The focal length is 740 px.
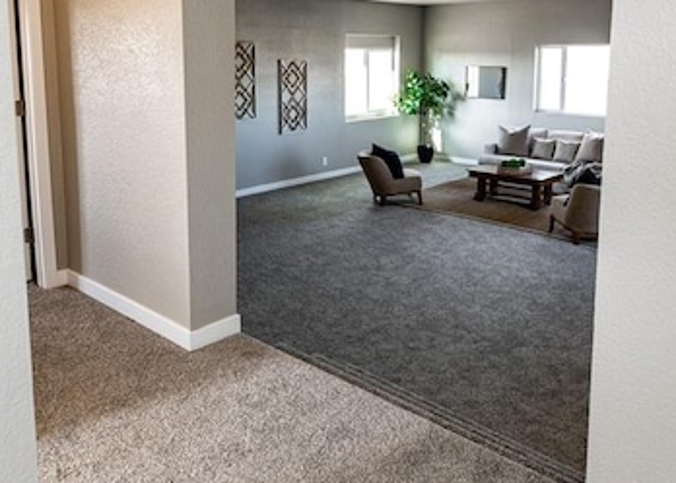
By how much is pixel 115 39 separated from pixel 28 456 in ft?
8.81

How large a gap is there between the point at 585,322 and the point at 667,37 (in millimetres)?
2996

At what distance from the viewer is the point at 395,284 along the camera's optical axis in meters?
5.34

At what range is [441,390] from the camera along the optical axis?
3596 mm

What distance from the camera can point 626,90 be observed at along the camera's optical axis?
197cm

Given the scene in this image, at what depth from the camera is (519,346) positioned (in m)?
4.20

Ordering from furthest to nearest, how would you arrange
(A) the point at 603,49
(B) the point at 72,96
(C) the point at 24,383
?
(A) the point at 603,49, (B) the point at 72,96, (C) the point at 24,383

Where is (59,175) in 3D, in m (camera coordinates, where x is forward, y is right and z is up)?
(4.62, -1.76, 0.42)

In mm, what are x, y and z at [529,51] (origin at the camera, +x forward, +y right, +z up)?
(10299, 2647, 2646)

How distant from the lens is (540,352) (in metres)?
4.13

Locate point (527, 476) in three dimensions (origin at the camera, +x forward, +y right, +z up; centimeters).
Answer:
(282, 70, -87)

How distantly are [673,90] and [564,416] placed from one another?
1.91 m

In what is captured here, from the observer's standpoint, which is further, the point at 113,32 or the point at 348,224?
the point at 348,224

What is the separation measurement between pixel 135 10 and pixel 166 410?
204 cm

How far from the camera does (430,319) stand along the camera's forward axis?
4.61 m

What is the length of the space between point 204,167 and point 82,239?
128 centimetres

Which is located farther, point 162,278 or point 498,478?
point 162,278

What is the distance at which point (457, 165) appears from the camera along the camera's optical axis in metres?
11.1

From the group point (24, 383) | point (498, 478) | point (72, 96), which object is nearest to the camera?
point (24, 383)

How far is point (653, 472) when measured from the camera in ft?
6.92

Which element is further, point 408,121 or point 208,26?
point 408,121

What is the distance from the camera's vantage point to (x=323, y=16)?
940 cm

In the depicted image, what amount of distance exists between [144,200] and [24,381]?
89.4 inches
